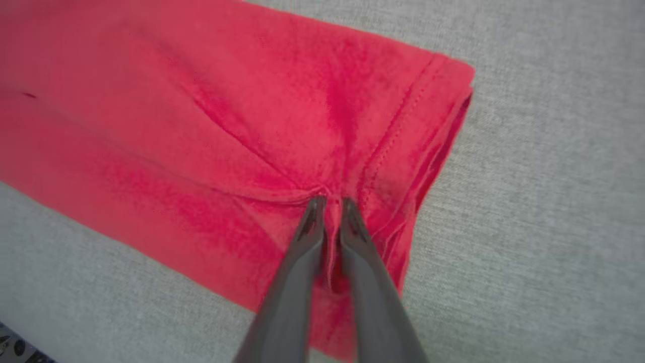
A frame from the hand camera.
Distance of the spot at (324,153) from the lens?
From the lens, the spot at (324,153) is about 10.7 cm away.
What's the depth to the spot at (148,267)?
Looking through the camera, the spot at (148,267) is about 11.9 cm away.
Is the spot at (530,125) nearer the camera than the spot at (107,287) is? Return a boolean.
True
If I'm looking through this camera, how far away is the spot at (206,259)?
The camera's distance to the spot at (206,259) comes out to 11.3 cm.
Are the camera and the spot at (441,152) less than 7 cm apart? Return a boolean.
False
